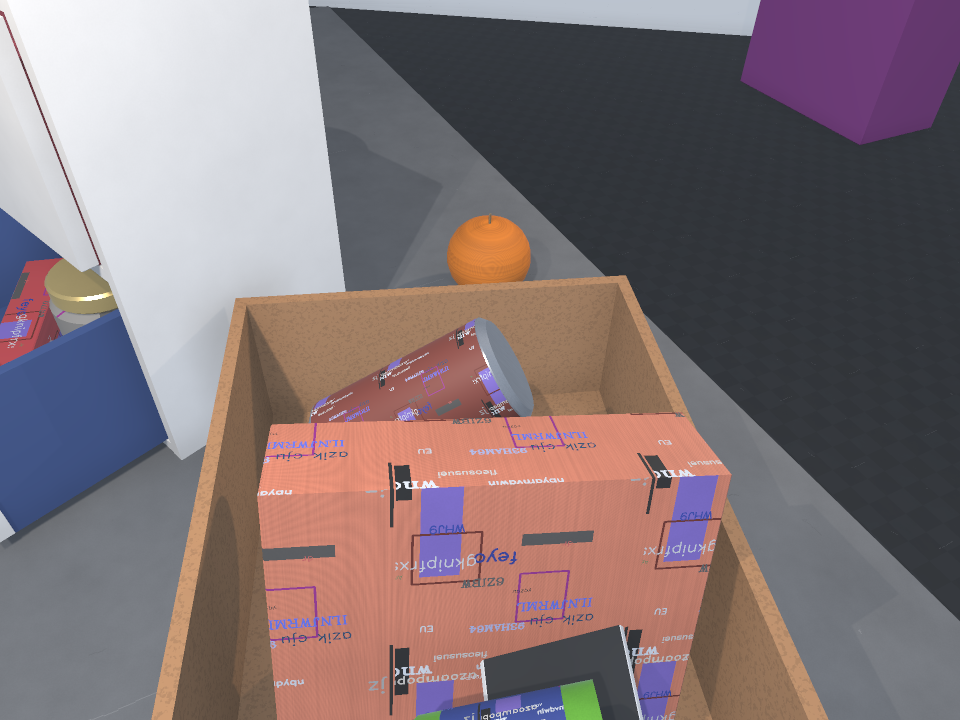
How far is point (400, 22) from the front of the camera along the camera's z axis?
325.6 cm

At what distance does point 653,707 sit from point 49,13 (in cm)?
49.4

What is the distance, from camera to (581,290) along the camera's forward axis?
583mm

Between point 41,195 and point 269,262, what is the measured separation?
16.1 cm

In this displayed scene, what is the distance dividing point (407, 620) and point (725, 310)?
1.550m

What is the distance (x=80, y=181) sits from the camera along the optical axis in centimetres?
43.5

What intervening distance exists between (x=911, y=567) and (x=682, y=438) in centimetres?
110.7

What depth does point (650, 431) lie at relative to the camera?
39.3 centimetres

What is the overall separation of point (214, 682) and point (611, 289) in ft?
1.255

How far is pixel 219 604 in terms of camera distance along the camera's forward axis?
422mm

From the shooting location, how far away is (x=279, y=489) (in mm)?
329

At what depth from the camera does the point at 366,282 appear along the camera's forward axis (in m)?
0.779

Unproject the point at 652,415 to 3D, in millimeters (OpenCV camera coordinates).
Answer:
(94, 30, 409)

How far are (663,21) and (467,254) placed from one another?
9.700ft

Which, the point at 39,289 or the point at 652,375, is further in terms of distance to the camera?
the point at 39,289

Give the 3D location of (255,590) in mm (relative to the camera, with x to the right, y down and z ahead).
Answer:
(-153, 157, 509)

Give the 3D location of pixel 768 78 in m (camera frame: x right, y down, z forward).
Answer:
(1.038, -1.013, 2.692)

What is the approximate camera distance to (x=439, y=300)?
573 mm

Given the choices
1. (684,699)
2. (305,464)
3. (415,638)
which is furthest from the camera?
(684,699)

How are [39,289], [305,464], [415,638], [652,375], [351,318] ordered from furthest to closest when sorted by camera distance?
[39,289], [351,318], [652,375], [415,638], [305,464]

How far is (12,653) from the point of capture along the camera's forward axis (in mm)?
476

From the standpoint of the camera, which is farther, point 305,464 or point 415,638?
point 415,638

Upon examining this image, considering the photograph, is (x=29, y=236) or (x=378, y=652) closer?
(x=378, y=652)
